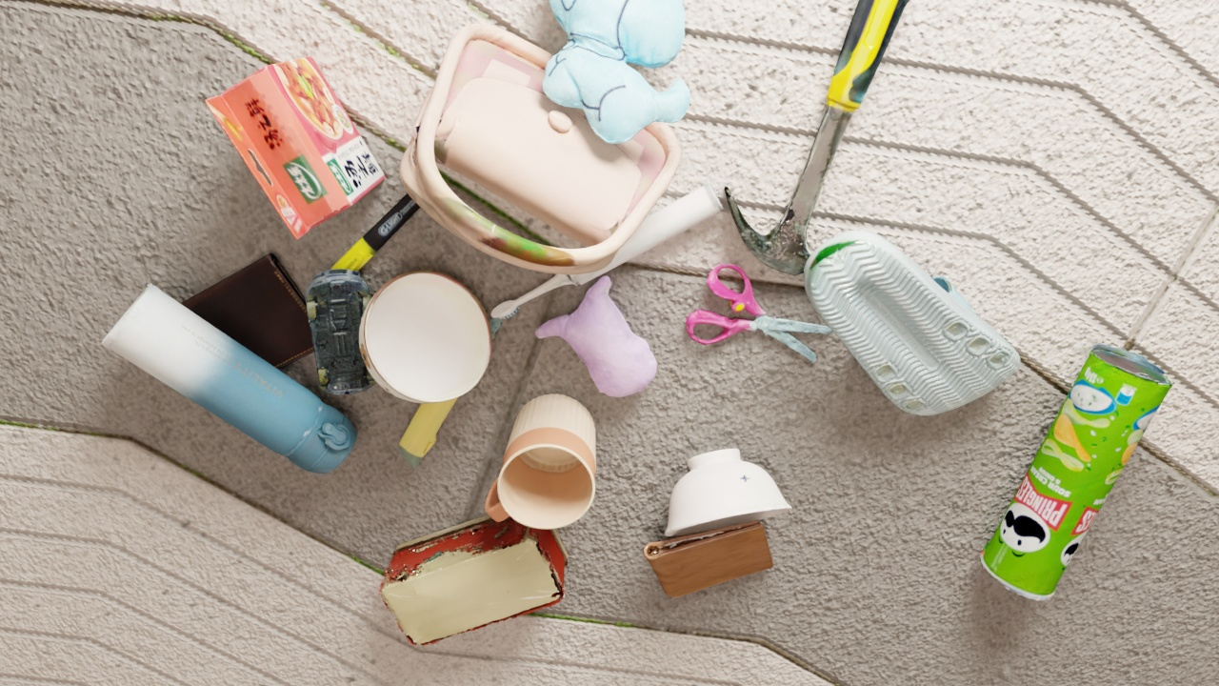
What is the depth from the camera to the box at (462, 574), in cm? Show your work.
Edges: (383, 601), (562, 546)
Actual size across the view ≈ 18.2 cm
Apparent size = √((562 − 383)² + (601 − 546)²) = 187 px
Focal length ≈ 870 px
Distance from the camera = focal length × actual size / apparent size = 870 × 18.2 / 187 = 84.7 cm
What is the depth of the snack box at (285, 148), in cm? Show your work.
Edges: (254, 73), (341, 211)
Actual size across the view ≈ 12.5 cm
Apparent size = √((341 − 254)² + (211 − 73)²) = 163 px
Distance from the camera = focal length × actual size / apparent size = 870 × 12.5 / 163 = 66.7 cm
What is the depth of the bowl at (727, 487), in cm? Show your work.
Edges: (664, 534), (791, 507)
Actual size across the view ≈ 12.0 cm
Apparent size = √((791 − 664)² + (534 − 507)²) = 130 px
Distance from the camera = focal length × actual size / apparent size = 870 × 12.0 / 130 = 80.3 cm
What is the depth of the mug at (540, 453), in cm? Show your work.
Edges: (543, 395), (542, 529)
Actual size across the view ≈ 12.1 cm
Apparent size = √((543 − 542)² + (529 − 395)²) = 134 px
Distance from the camera = focal length × actual size / apparent size = 870 × 12.1 / 134 = 78.6 cm
